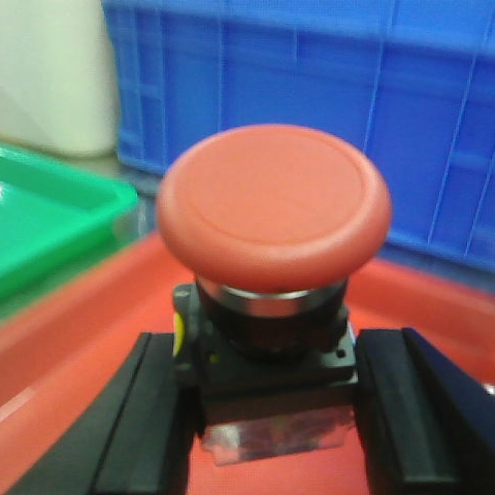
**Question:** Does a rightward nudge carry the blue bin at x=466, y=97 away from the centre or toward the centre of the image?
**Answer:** away from the centre

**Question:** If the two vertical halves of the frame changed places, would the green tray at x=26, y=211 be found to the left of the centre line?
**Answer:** no

